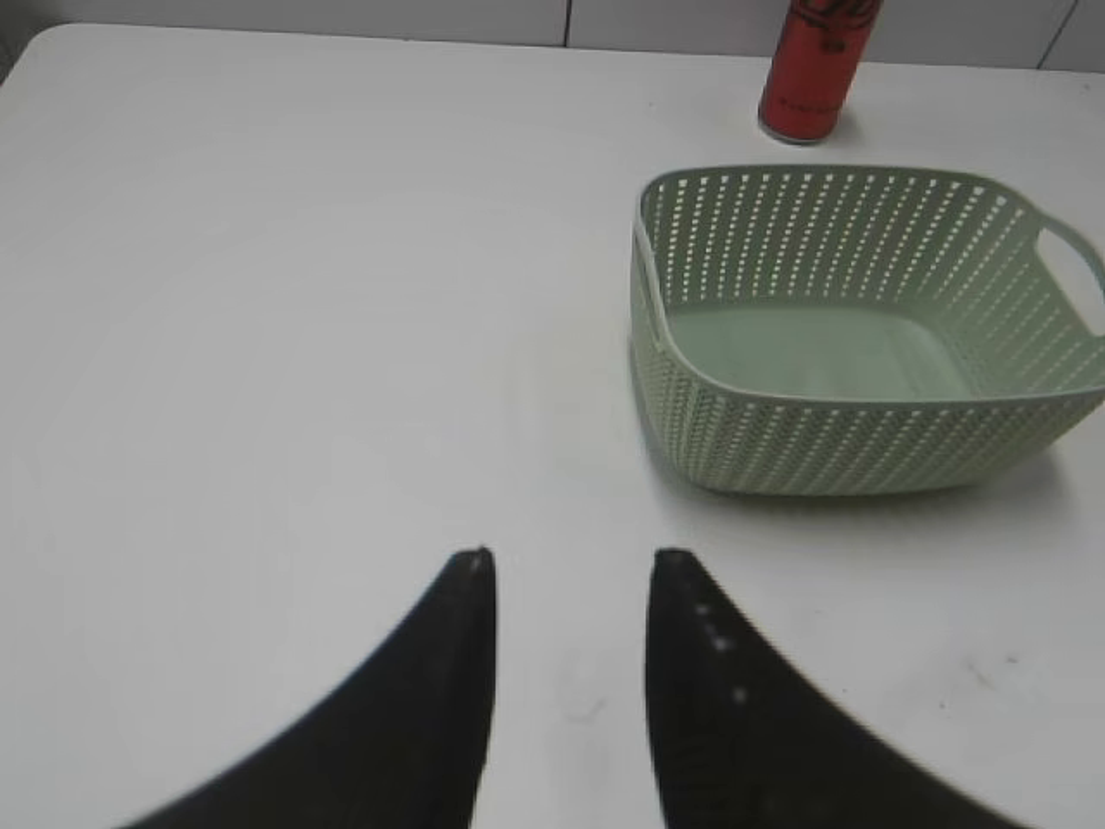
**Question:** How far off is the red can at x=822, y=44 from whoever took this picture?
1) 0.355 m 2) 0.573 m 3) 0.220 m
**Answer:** 2

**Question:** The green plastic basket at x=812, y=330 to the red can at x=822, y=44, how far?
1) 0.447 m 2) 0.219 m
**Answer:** 2

